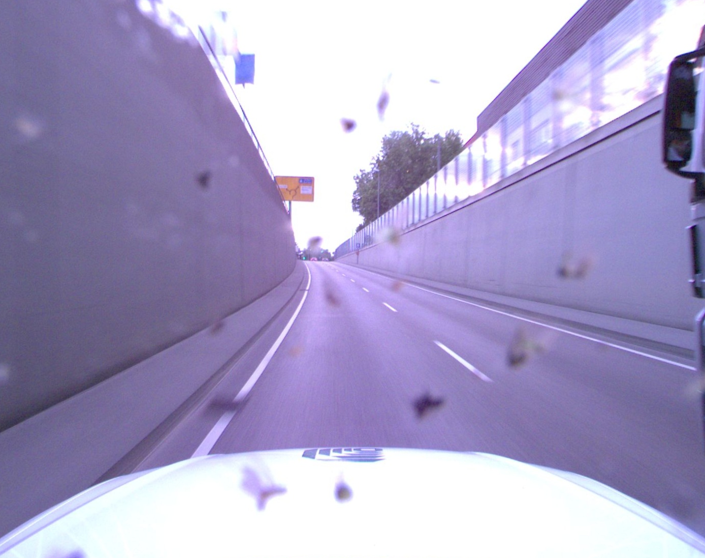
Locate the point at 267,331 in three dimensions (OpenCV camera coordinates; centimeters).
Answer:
(-193, 117, 1122)

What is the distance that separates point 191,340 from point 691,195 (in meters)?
7.47

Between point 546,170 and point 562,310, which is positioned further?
point 546,170

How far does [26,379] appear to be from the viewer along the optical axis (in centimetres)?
416

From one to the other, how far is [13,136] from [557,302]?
1454 centimetres

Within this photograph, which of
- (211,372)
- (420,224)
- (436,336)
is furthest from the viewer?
(420,224)

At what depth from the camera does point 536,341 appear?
397 inches

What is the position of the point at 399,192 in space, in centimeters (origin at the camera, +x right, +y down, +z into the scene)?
(677, -1233, 7052)

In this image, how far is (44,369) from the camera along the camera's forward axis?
4416 mm

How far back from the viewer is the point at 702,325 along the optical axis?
10.2 feet

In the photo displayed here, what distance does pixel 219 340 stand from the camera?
343 inches

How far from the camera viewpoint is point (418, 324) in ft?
42.1

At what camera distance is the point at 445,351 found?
345 inches

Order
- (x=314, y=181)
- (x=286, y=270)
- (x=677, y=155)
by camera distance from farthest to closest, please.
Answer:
(x=314, y=181), (x=286, y=270), (x=677, y=155)

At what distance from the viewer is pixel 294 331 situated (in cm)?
1139

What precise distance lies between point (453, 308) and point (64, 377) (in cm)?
1383

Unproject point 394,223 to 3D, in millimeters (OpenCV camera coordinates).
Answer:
(4166, -5565, 49081)

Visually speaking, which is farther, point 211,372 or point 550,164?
point 550,164

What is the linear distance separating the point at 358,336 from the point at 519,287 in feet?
31.5

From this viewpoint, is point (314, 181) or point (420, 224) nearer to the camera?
point (420, 224)

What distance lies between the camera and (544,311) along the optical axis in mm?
14576

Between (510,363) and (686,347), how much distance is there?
4.64 m

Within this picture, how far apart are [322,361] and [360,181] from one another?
7145cm
